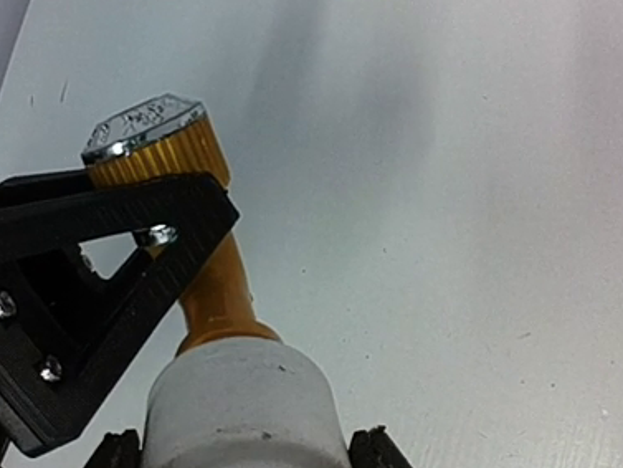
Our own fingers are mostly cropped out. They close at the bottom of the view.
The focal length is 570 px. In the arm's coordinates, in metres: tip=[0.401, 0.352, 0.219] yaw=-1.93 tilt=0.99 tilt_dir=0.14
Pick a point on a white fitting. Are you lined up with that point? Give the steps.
White fitting: pixel (245, 467)
Going straight down, the gripper lands at: (255, 459)
Gap right in the image ≈ 0.011 m
Gap up in the image ≈ 0.002 m
Image right, in the arm's axes = (cos(yaw), sin(yaw)) = (cos(-1.93), sin(-1.93)) = (-0.352, -0.936)
Image up, in the arm's axes = (-sin(yaw), cos(yaw)) = (0.936, -0.352)
Move = gap right × image right + gap up × image up = 0.011 × (-0.352, -0.936) + 0.002 × (0.936, -0.352) = (-0.002, -0.011) m
Target = tip + move = (0.401, 0.352) + (-0.002, -0.011) = (0.399, 0.341) m
Distance to move = √((-0.002)² + (-0.011)²) = 0.011 m
Lined up (within 0.02 m)? 0.011 < 0.02, so yes
